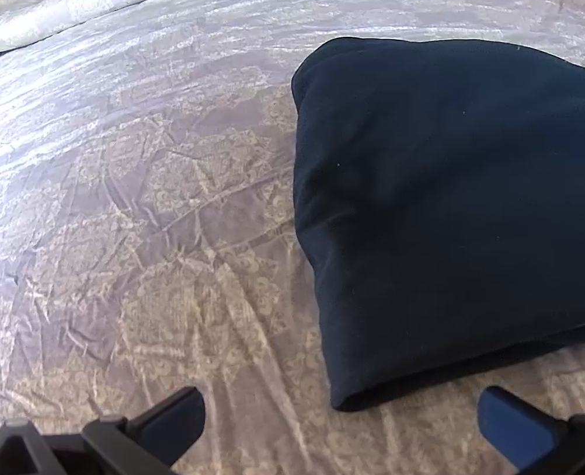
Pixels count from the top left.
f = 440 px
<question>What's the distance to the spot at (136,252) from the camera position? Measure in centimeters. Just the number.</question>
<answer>27.9</answer>
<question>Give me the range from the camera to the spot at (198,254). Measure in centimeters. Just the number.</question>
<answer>26.7</answer>
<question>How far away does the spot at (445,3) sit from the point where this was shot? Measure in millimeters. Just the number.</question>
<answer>536</answer>
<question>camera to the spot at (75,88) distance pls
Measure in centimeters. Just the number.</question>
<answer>51.2</answer>
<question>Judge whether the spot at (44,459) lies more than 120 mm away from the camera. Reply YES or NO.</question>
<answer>NO</answer>
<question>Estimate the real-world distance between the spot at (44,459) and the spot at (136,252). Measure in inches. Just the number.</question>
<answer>8.6</answer>
